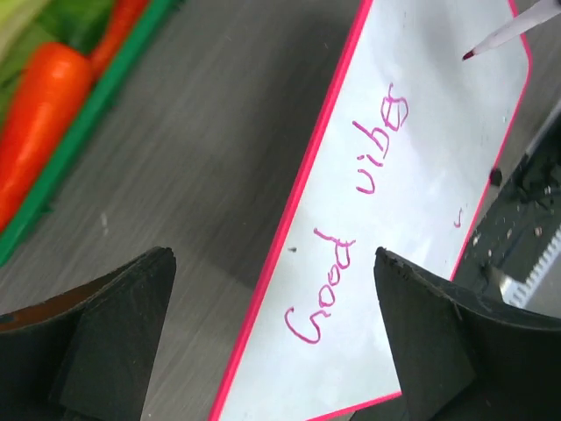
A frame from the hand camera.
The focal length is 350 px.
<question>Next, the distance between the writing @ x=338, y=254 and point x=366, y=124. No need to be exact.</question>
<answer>~9 centimeters</answer>
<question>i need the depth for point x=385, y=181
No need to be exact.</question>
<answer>Looks like 26 centimeters.</answer>
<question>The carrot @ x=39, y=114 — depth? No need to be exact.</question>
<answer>I'd estimate 27 centimeters.</answer>
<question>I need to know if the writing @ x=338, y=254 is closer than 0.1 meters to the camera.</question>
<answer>No.</answer>
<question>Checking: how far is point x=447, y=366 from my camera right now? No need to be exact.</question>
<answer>Depth: 9 centimeters.</answer>
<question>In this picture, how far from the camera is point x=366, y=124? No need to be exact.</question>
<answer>Roughly 23 centimeters from the viewpoint.</answer>
